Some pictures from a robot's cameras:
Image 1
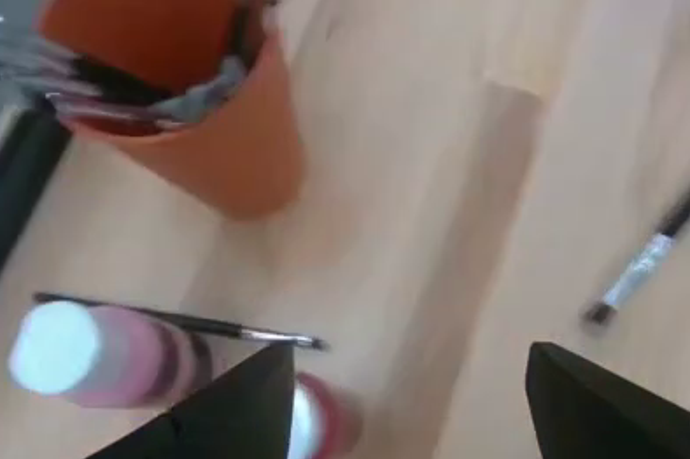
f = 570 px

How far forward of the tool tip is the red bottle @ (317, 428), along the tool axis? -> 37 mm or so.
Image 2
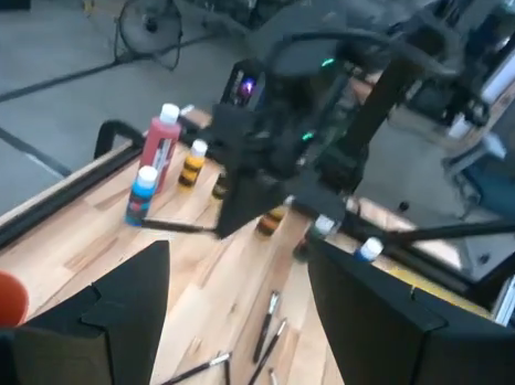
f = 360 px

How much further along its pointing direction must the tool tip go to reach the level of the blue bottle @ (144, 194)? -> Something like 406 mm.
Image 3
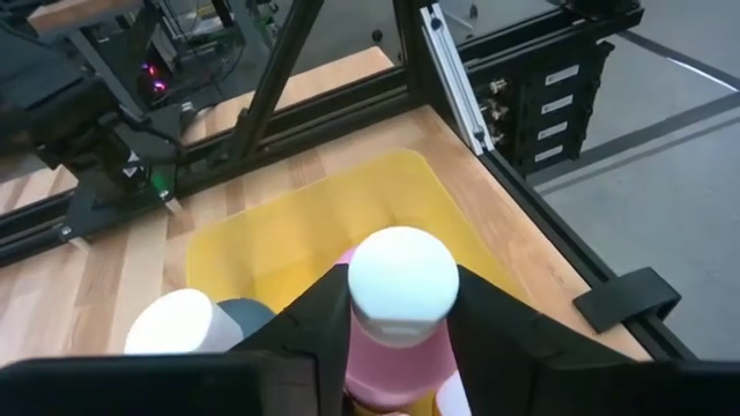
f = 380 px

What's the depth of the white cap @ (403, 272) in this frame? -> About 92 mm.
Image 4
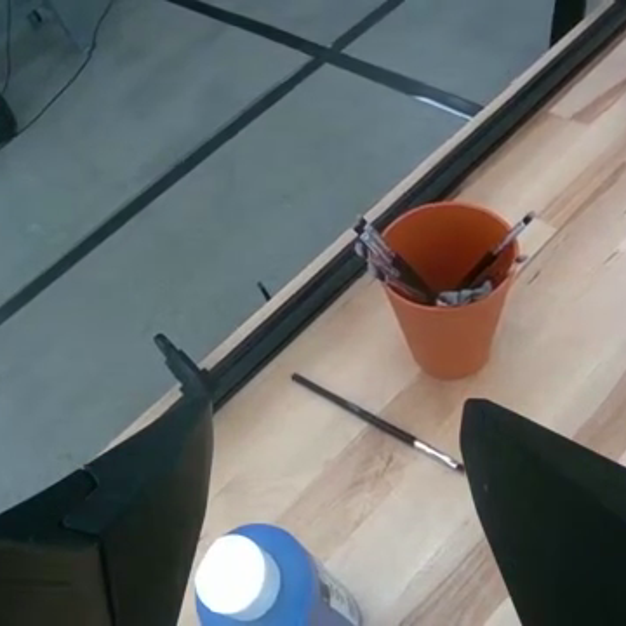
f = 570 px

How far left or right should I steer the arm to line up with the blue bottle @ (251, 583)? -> Approximately 27 mm left.
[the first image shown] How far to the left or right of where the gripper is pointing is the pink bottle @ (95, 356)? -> Estimate: 88 mm left.
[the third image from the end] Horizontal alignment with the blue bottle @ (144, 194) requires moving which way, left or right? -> The answer is left.
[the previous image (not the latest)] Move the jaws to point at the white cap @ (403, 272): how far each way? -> Shift it 3 mm left and 10 mm up.
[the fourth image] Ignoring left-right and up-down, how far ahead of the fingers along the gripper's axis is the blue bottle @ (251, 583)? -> The blue bottle @ (251, 583): 58 mm.
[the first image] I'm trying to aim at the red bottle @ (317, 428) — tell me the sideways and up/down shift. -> About 25 mm left and 43 mm down.
